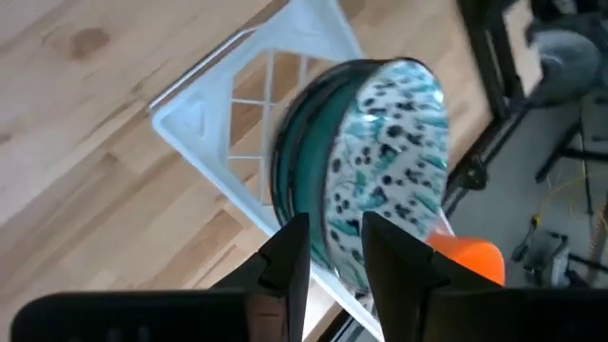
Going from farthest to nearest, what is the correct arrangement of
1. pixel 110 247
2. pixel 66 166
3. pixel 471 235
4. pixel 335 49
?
pixel 471 235, pixel 110 247, pixel 66 166, pixel 335 49

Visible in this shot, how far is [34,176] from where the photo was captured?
0.847 feet

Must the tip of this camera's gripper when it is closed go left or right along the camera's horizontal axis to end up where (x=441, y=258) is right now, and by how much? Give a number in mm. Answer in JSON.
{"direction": "right", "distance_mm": 20}

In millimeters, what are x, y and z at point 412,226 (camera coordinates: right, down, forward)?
(58, 31, 170)

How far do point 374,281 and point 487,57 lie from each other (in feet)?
1.905

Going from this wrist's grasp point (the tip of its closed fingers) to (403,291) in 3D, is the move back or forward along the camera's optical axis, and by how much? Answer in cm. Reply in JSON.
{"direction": "back", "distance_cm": 4.0}

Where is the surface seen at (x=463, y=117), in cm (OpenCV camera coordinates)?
(28.0, -9.8, 55.3)

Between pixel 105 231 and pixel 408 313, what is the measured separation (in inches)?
12.50

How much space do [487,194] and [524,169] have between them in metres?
0.559

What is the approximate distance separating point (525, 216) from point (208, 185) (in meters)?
3.258

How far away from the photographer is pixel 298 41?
20.4 cm

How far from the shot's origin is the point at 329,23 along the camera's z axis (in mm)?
208

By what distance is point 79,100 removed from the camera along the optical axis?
0.264 m

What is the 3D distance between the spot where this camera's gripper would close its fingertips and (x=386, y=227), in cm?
2.3

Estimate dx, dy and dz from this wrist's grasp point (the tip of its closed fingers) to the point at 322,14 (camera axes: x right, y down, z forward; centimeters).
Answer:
(-0.1, -12.4, 9.5)

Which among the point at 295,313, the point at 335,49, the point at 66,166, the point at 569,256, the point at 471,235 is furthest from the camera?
the point at 569,256

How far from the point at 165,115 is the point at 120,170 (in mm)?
162

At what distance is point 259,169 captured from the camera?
0.367 m

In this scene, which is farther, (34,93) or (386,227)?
(34,93)

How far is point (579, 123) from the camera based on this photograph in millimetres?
3014

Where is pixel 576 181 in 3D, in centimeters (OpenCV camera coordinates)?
(289.2, 11.7, 327.6)

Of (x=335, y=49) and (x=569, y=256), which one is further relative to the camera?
(x=569, y=256)

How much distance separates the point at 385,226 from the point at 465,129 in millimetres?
552

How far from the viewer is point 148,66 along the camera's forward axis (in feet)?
0.937

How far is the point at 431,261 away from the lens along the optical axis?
68 millimetres

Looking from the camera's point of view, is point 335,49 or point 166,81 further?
point 166,81

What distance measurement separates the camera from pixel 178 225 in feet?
1.083
